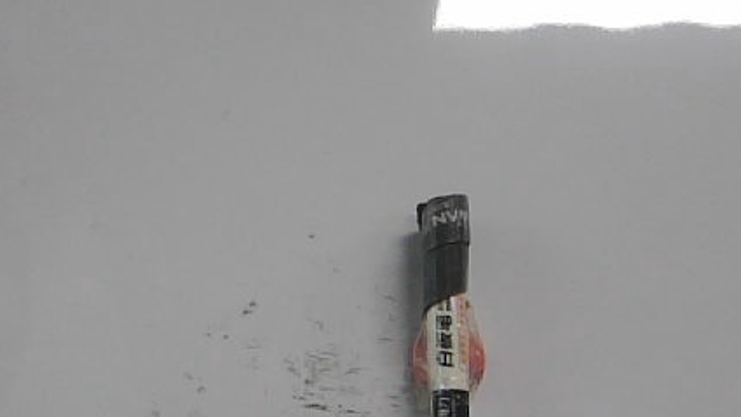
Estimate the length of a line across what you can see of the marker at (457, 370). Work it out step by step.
Physical size ≈ 2.6 cm
Opposite edges: (415, 370), (482, 370)
Apparent size = 482 − 415 = 67 px
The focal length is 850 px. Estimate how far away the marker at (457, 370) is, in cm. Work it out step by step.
Depth = focal length × physical size / apparent size = 850 × 2.6 / 67 = 33.0 cm
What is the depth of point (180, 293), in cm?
35.8
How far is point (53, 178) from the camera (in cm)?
37.1
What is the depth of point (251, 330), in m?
0.354
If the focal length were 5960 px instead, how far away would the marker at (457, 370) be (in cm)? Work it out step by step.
Depth = focal length × physical size / apparent size = 5960 × 2.6 / 67 = 231.3 cm
